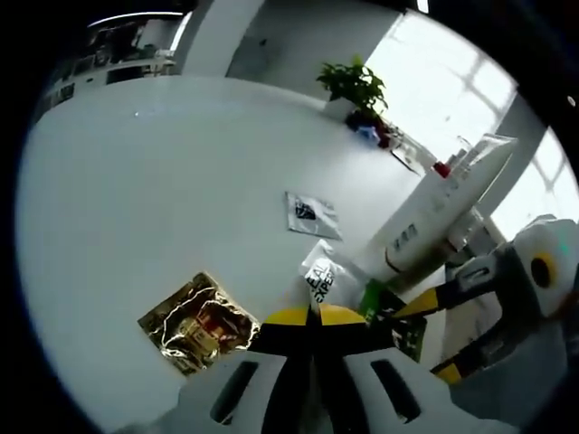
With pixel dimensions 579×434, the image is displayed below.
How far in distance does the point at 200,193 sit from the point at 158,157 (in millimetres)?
86

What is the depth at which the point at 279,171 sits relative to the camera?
254mm

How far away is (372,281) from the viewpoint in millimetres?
176

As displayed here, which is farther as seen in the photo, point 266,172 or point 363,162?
point 363,162

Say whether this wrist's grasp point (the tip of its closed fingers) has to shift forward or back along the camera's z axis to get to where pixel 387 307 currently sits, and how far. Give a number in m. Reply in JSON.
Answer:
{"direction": "forward", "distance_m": 0.037}

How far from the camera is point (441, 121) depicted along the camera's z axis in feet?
5.17

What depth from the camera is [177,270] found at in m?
0.11

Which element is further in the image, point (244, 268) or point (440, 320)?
point (440, 320)

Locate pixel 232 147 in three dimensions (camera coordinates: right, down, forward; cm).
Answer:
(-11.0, -10.7, 24.6)

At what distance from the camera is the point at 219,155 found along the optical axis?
0.22 metres

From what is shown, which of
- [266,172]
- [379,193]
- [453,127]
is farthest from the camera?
[453,127]

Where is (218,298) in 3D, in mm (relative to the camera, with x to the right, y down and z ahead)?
(-60, 51, 110)

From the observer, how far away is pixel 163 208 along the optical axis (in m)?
0.13

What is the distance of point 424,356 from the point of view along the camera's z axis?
0.452 ft

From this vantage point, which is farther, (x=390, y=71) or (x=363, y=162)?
(x=390, y=71)

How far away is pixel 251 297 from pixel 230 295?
0.61 inches

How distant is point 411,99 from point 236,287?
245.5 cm

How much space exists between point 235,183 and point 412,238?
184 mm

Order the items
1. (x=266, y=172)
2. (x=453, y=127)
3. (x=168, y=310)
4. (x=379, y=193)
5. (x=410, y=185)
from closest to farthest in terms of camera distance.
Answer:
1. (x=168, y=310)
2. (x=266, y=172)
3. (x=379, y=193)
4. (x=410, y=185)
5. (x=453, y=127)

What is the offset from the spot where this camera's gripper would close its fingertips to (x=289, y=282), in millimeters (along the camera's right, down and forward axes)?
(-12, -3, 22)

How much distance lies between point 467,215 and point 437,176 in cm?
4.8

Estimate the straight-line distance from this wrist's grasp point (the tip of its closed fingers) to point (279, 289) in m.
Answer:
0.02

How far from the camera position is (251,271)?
0.14 meters

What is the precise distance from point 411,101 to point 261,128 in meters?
2.21

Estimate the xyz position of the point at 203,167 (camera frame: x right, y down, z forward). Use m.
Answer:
(-0.121, -0.063, 0.190)

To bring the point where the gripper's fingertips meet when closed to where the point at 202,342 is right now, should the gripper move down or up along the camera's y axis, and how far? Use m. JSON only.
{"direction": "down", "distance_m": 0.021}

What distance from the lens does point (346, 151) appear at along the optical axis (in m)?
0.48
